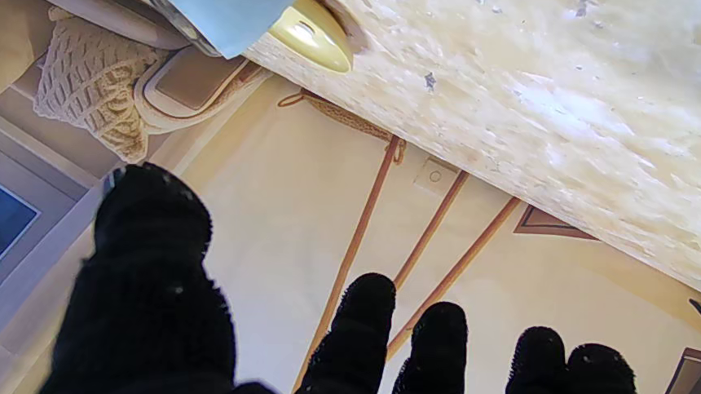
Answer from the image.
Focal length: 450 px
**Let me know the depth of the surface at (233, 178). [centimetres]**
62.8 centimetres

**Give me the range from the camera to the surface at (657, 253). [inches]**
14.7 inches

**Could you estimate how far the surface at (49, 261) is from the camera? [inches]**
23.7 inches

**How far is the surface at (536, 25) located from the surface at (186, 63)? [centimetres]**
61.3 centimetres

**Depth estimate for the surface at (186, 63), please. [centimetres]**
69.3 centimetres

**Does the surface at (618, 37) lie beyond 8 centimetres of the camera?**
yes

